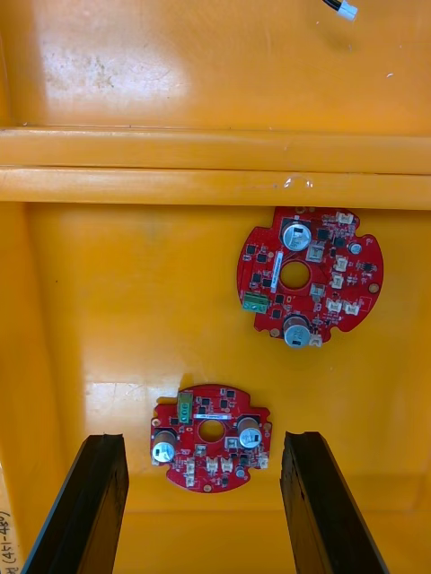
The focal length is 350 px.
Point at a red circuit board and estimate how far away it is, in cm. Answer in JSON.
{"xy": [229, 407], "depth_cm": 26.6}
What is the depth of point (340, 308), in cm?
22.7
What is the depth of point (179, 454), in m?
0.272
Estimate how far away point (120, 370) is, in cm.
26.0
